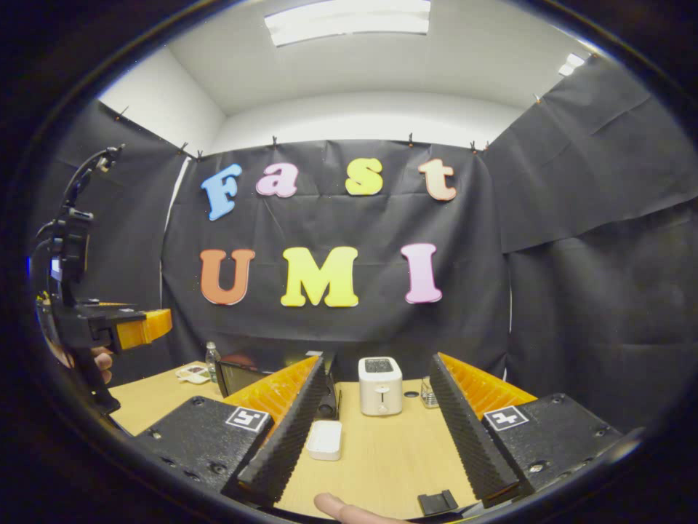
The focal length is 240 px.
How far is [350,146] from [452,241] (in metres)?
0.845

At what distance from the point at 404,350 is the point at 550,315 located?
65.2cm

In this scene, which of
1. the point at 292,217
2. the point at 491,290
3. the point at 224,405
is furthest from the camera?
the point at 292,217

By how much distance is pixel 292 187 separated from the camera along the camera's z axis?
3.810 ft

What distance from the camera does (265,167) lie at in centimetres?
121.1

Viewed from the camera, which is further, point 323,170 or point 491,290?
point 323,170

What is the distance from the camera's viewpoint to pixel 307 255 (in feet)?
3.604

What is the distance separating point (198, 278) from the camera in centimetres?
107.8

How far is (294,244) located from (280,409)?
1063mm

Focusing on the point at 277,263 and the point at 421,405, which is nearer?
the point at 421,405

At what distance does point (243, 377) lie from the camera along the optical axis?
20.58 inches

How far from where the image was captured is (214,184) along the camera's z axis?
1.204 meters

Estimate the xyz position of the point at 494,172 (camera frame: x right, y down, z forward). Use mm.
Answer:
(779, -566, 1008)

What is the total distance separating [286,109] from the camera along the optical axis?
174.2 centimetres

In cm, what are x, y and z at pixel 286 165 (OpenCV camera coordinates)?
(-36.4, -62.0, 119.4)

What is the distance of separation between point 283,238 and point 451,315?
35.56 inches

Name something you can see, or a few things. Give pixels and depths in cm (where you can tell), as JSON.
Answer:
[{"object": "small white block", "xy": [325, 440], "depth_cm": 38.0}, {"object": "glass", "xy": [430, 393]}, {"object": "oven", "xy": [238, 376], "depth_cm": 51.9}, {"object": "white toaster", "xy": [379, 386], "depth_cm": 54.7}]

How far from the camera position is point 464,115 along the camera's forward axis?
152.1 cm
